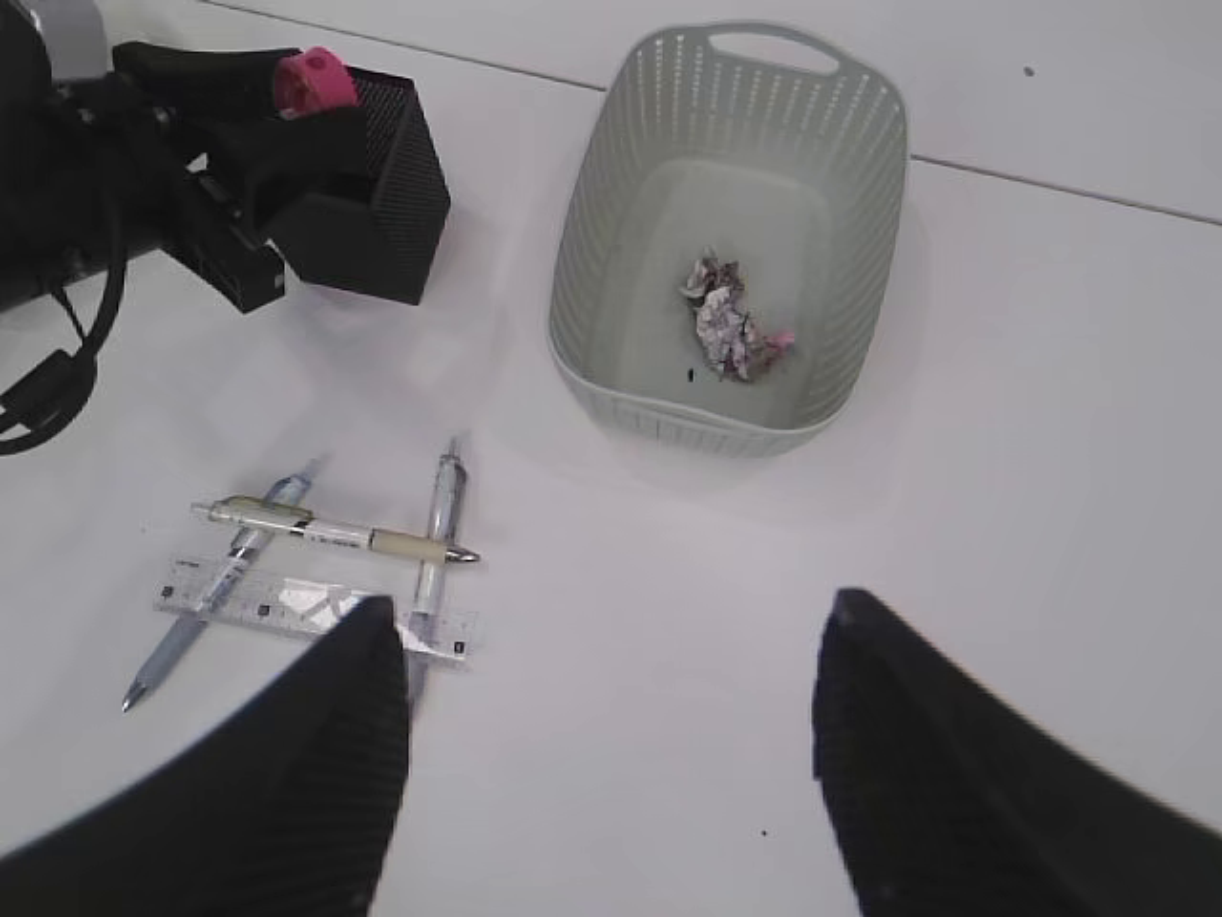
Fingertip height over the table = 366 mm
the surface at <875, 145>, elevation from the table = 61 mm
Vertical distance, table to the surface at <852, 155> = 41 mm
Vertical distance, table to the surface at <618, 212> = 16 mm
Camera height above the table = 489 mm
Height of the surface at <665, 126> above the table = 31 mm
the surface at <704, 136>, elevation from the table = 20 mm
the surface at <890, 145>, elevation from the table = 72 mm
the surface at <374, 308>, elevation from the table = 0 mm
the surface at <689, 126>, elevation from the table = 27 mm
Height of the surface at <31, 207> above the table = 220 mm
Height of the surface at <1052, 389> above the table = 0 mm
